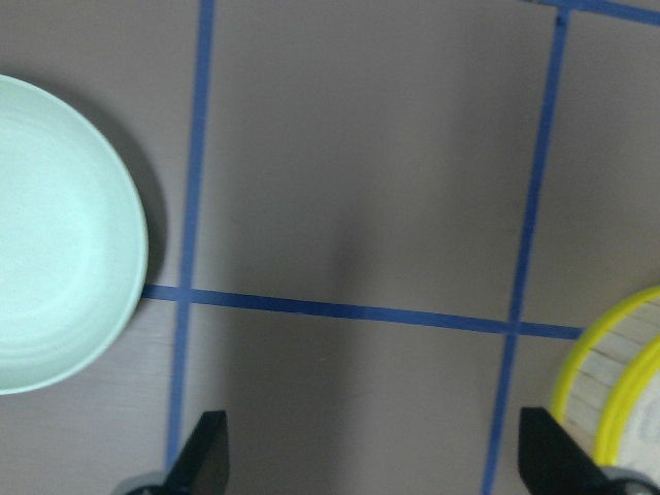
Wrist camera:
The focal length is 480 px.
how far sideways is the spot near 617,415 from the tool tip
6.6 inches to the right
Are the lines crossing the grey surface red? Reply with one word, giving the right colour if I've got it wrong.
Blue
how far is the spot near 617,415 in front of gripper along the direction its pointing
5.3 inches
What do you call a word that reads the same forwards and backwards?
It's called a palindrome.
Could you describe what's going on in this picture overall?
A grey surface marked with a grid of blue lines fills most of the view. A pale mint-green round item sits on the left, and something whitish with yellow curved edges is partly visible on the right. Dark gripper fingers poke in at the bottom.
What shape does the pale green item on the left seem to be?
It looks round, though the photo's edge cuts part of it off.
